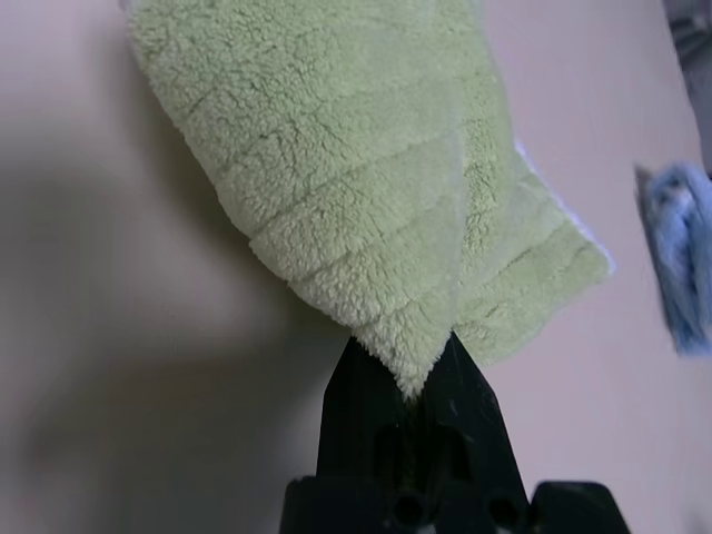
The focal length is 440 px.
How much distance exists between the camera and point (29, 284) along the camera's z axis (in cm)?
8.8

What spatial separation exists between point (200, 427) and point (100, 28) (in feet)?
0.326

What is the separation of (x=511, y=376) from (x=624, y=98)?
0.329 meters

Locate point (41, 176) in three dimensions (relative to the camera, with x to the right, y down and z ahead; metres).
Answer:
(-0.066, -0.020, 0.092)

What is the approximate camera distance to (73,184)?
96 mm

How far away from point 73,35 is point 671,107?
1.970 feet

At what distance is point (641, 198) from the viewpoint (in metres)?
0.365

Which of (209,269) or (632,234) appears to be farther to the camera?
(632,234)

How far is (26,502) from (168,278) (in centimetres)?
5.0

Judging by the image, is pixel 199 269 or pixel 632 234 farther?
pixel 632 234

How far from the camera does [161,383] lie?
0.100m

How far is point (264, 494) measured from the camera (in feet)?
0.361

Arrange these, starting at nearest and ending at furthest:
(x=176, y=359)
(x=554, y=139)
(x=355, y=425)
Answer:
1. (x=355, y=425)
2. (x=176, y=359)
3. (x=554, y=139)

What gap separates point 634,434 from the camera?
0.869 ft

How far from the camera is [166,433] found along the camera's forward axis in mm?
99

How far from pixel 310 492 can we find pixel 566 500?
0.035 metres

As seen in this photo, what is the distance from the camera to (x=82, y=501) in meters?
0.086

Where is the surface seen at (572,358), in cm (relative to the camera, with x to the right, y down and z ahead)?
(11.3, 4.6, 23.0)

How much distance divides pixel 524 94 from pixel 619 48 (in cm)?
23.8

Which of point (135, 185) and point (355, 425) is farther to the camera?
point (135, 185)

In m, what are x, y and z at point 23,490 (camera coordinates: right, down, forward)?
(-0.062, 0.041, 0.081)

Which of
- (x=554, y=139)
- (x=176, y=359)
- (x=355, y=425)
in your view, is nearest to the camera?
(x=355, y=425)

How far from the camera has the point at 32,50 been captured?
0.314 feet
